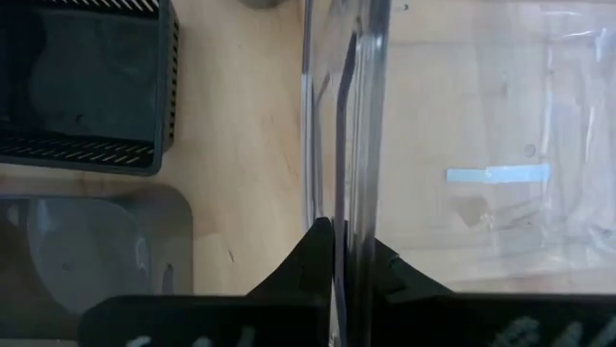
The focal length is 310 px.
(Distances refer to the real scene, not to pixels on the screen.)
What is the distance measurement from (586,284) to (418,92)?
20.1cm

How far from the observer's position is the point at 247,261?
0.230 m

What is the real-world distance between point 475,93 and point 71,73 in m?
0.281

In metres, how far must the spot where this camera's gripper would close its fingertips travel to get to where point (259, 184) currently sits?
0.124

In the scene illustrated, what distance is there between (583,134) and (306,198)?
20.8 cm

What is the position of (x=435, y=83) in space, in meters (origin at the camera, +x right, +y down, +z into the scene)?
(0.091, -0.064, 0.219)

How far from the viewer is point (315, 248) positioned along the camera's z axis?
0.261 ft

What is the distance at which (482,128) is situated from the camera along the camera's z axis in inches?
8.79

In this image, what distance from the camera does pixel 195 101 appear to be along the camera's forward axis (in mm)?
217

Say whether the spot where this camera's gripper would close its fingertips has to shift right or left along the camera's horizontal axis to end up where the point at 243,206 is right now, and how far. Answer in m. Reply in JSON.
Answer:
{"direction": "left", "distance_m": 0.056}

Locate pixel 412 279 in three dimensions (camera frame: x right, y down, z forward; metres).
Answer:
(0.022, 0.021, 0.064)

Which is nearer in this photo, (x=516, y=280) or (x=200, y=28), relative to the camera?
(x=200, y=28)

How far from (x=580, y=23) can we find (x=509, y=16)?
1.99 inches

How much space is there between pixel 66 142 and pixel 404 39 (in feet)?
0.784

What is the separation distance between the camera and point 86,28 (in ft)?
0.677

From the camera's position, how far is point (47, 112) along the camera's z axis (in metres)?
0.212

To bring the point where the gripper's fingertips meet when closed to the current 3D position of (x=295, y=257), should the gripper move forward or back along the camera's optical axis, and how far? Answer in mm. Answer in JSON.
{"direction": "back", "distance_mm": 35}

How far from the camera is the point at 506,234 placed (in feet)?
0.766

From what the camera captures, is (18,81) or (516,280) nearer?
(18,81)

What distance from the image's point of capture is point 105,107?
0.213 meters

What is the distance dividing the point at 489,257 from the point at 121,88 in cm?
29.3

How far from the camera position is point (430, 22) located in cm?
21.4

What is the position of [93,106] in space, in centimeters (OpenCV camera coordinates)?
(-14.6, -4.7, 21.3)

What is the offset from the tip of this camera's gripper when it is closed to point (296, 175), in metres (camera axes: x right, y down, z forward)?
(-0.017, -0.018, 0.115)
